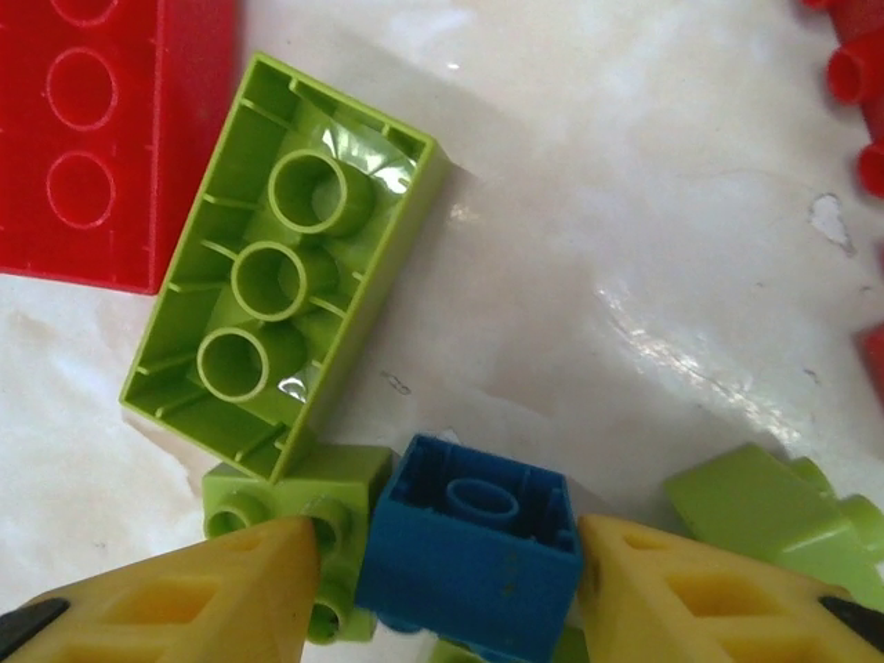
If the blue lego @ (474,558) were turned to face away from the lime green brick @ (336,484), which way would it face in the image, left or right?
right
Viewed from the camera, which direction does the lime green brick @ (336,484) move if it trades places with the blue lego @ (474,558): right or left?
right
